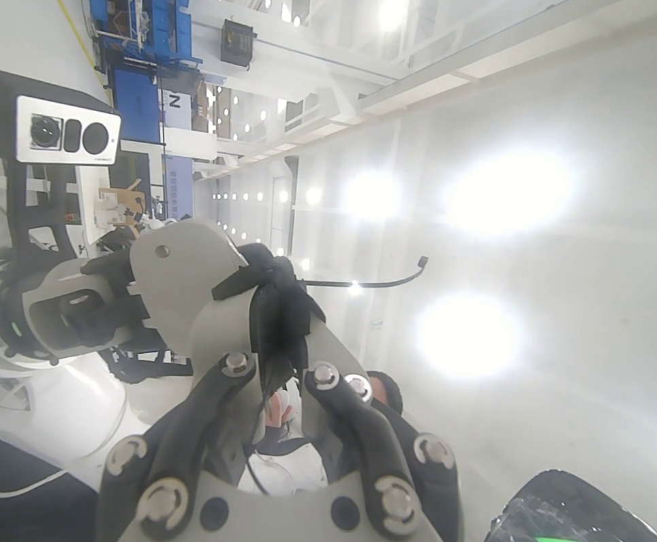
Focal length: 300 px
Is point x=632, y=493 nearer the camera than point x=516, y=109, or is it the reverse?
A: point x=516, y=109
B: point x=632, y=493
=> B
Is point x=298, y=335 nearer the camera than point x=208, y=455, or is it the reverse?
A: point x=298, y=335
B: point x=208, y=455
=> B
quick q: point x=533, y=76 under 1.7 m from the cam?
A: Yes
B: No
=> B
Depth to point x=567, y=262, please.
A: 2.45 m
B: 1.52 m
C: 0.94 m
=> A
What distance separates point x=208, y=455 from point x=547, y=360?
A: 4.19 m
B: 2.98 m
=> B
